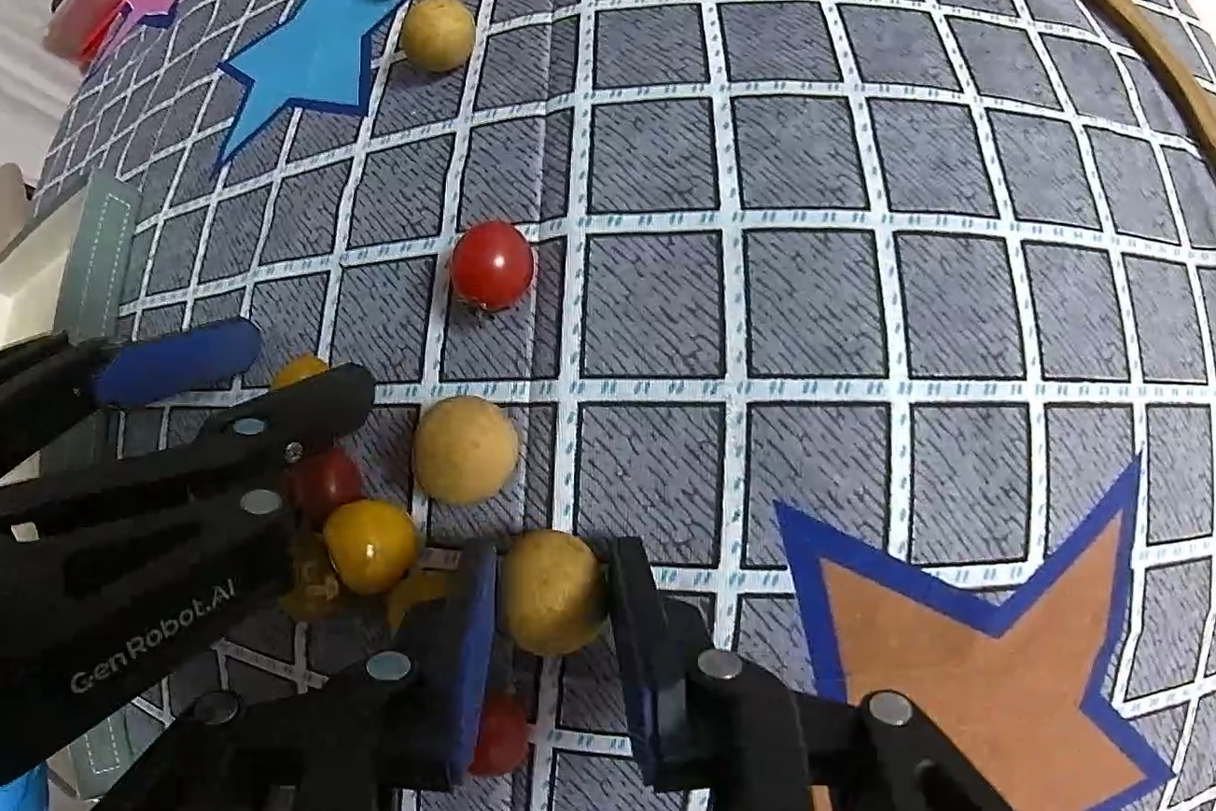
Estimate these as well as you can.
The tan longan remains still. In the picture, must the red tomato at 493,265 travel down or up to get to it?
down
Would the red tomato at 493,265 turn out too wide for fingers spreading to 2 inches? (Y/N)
N
